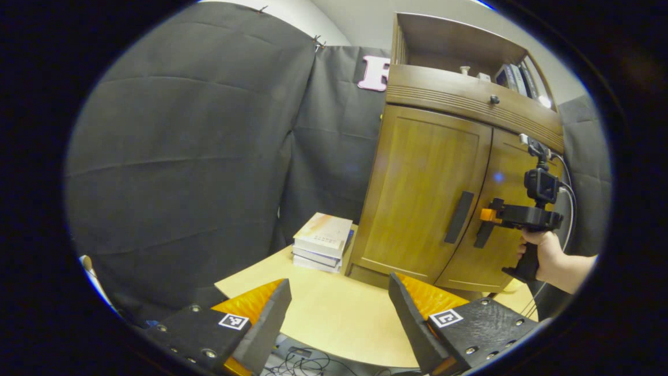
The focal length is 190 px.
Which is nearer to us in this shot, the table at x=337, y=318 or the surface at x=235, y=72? The closer one is the table at x=337, y=318.
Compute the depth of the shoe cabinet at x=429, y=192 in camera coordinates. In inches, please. I'd say 17.0 in.
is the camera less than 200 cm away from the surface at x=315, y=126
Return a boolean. True
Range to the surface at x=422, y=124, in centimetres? That's 40.8 cm.
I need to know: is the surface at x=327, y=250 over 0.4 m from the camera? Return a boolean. True
